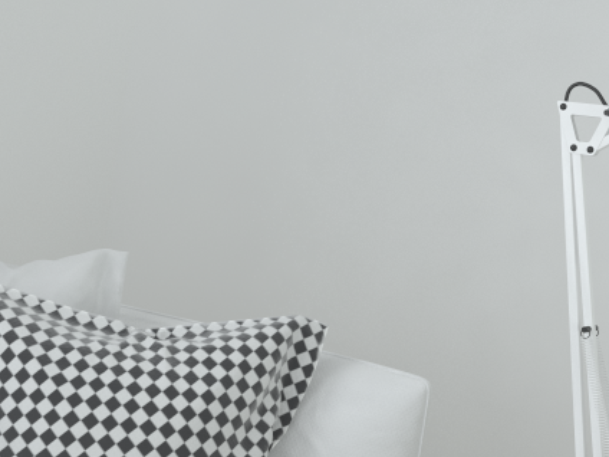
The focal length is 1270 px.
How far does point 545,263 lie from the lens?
2.13 m

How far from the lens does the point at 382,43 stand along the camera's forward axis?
7.51 feet

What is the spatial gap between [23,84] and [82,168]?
0.80ft

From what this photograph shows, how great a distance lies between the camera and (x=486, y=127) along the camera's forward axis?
7.16 ft

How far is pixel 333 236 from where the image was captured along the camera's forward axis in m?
2.34

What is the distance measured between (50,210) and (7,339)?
1.06 m

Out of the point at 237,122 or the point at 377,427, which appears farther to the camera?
the point at 237,122

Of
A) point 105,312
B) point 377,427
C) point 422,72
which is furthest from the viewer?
point 422,72

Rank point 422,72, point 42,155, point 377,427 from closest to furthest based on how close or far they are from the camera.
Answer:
point 377,427
point 422,72
point 42,155

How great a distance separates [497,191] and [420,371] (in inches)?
13.5

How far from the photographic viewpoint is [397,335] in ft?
7.45

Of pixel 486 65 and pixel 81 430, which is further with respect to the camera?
pixel 486 65

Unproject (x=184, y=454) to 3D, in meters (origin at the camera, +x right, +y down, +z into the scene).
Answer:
(-0.13, 0.25, 1.42)

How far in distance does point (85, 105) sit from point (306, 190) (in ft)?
1.59

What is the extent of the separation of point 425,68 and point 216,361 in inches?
36.9

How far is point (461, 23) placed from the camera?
7.25 feet

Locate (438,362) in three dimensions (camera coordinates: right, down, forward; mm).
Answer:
(233, 231, 2228)

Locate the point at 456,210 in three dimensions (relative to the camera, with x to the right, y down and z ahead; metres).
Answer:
(0.26, -0.03, 2.21)

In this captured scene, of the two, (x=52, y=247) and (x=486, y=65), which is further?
(x=52, y=247)

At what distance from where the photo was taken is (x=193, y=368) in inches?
57.6

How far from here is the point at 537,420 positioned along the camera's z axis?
2.13 meters

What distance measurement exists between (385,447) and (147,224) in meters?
1.16

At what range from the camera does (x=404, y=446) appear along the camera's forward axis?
151 centimetres
